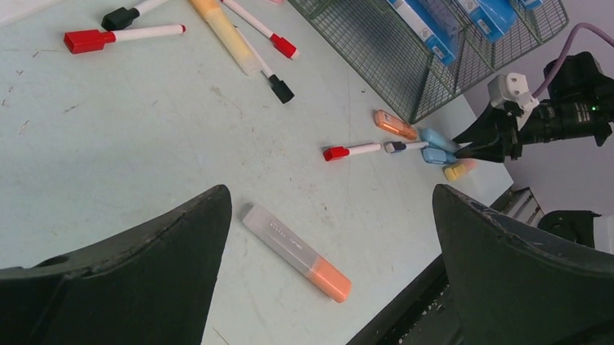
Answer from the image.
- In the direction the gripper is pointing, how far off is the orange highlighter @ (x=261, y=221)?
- 6.2 cm.
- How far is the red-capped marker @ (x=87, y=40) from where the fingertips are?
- 25.1 cm.
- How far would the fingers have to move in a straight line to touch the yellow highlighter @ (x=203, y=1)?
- 31.1 cm.
